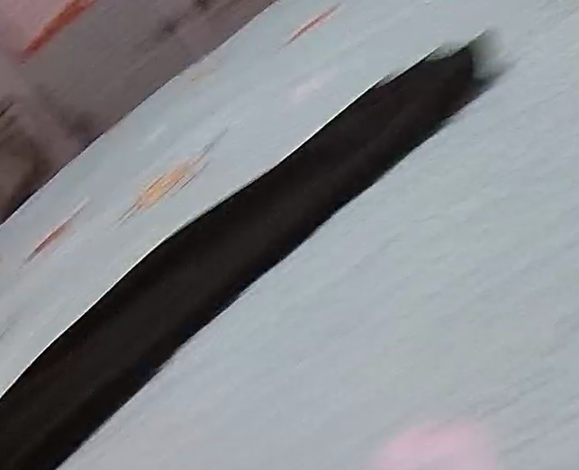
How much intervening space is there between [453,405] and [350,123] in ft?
1.021

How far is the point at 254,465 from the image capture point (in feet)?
0.931

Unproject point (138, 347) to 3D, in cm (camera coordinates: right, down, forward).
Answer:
(-10.1, 7.1, 43.4)

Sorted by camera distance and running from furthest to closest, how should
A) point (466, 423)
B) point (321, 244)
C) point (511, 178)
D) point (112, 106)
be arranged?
point (112, 106) > point (321, 244) > point (511, 178) > point (466, 423)

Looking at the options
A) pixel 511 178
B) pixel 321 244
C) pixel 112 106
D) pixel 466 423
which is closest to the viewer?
pixel 466 423

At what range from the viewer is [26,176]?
2.552 metres

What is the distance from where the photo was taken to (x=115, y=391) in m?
0.418

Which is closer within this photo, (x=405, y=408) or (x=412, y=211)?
(x=405, y=408)

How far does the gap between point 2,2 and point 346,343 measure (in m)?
2.434

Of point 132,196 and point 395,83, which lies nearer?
point 395,83

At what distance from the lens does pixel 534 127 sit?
36.4cm

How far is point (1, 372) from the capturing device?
659 mm

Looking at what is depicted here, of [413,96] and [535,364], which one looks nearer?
[535,364]

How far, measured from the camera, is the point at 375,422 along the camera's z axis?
0.847ft

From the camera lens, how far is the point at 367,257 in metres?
0.363

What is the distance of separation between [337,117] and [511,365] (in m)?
0.344

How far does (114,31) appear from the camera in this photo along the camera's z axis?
2.350 m

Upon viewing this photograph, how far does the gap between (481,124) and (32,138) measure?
2.390m

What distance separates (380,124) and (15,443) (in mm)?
341

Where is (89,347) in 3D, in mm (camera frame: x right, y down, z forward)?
(-159, 84, 510)

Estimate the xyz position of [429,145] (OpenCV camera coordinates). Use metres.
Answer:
(0.089, -0.060, 0.429)

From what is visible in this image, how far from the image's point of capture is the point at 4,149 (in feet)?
8.192

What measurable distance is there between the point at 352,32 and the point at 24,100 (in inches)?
77.71
